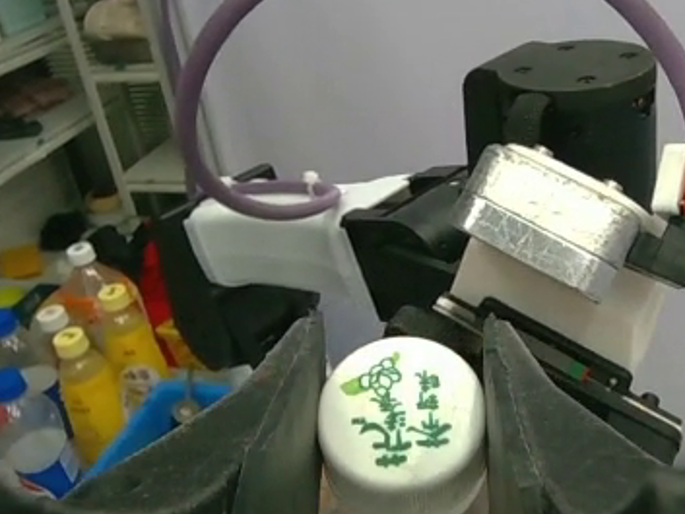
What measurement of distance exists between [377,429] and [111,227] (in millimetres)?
2619

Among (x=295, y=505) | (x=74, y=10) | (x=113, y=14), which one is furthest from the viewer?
(x=74, y=10)

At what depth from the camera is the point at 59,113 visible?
105.38 inches

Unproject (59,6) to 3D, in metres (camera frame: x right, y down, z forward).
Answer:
(-0.844, -0.755, 2.386)

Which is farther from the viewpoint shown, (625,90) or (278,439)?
(625,90)

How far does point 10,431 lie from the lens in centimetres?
76.5

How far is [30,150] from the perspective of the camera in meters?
2.50

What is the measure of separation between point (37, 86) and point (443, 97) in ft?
7.50

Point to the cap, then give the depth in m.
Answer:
[402, 431], 0.124 m

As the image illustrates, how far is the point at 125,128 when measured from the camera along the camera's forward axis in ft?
9.02

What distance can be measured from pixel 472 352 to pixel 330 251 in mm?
185

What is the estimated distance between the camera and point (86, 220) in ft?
9.49

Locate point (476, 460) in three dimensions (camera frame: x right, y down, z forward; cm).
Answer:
(2.2, 3.3, 12.3)

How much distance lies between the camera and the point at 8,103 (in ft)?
8.38

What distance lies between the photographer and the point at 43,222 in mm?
2891

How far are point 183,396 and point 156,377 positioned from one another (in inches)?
2.38

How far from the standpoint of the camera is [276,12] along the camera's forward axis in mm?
696

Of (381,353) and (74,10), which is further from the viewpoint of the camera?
(74,10)
